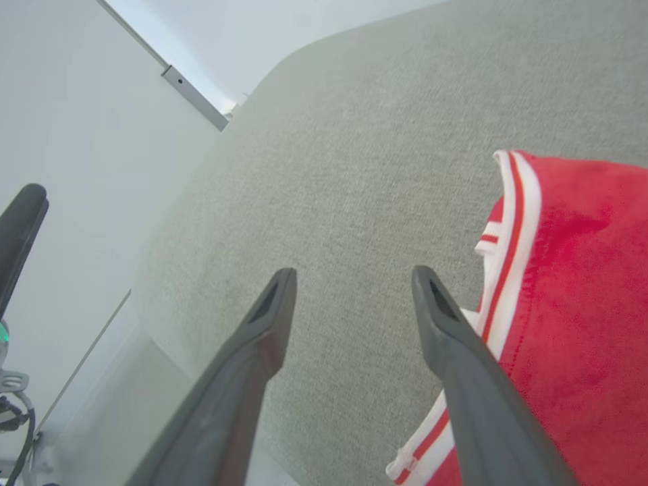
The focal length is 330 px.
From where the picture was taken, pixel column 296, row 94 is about 44 cm away.
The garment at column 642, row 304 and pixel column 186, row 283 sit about 38 cm from each other.
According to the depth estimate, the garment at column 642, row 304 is 10 cm from the camera.
